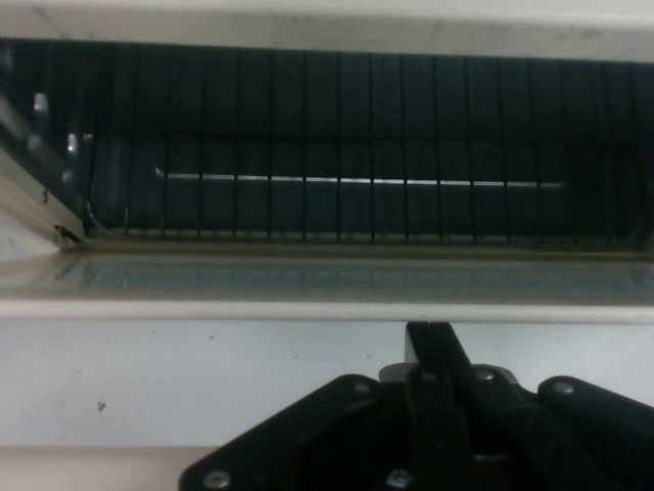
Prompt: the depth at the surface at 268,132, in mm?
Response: 444 mm

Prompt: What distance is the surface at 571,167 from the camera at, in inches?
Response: 17.8 in

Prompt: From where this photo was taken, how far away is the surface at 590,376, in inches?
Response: 17.5 in

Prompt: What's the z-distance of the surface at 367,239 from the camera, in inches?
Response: 17.1 in

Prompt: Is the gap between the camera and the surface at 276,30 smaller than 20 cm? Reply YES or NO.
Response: YES

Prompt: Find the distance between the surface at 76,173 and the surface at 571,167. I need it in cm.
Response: 34.0 cm

